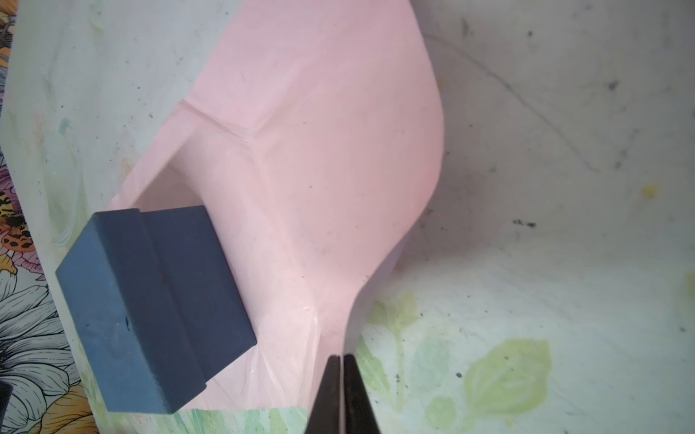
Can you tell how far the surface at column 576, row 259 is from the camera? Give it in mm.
104 millimeters.
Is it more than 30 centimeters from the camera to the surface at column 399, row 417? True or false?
False.
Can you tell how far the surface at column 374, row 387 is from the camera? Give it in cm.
16.5 centimeters.
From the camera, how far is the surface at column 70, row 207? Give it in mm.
396 millimeters.
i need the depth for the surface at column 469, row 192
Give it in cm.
11.8 centimeters.
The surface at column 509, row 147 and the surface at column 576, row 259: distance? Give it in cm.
5.3 centimeters.
